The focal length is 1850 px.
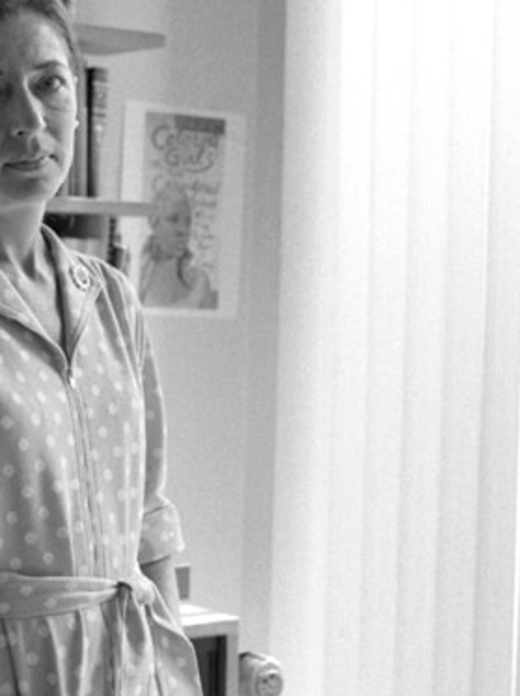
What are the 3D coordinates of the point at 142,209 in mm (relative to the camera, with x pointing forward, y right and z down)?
(3525, -223, -261)

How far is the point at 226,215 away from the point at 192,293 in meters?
0.19

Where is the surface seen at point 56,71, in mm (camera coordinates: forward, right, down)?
(1984, -217, -293)

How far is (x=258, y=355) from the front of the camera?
13.4 feet

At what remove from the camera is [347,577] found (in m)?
3.99

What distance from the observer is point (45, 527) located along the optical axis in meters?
1.86

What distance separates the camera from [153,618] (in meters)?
1.99

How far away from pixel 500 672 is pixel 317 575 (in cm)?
47

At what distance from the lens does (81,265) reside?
2.04m

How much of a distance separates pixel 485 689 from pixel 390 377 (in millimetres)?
689

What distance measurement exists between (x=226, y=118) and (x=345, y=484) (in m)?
0.83

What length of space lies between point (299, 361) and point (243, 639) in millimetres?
623

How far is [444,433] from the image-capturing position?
3.90 meters

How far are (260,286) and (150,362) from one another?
198 centimetres

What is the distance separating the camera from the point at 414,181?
3.93 m

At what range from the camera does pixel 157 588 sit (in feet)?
6.83

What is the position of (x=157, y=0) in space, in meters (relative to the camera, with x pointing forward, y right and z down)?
(3.92, -0.22, -0.73)

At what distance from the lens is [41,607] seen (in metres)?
1.86
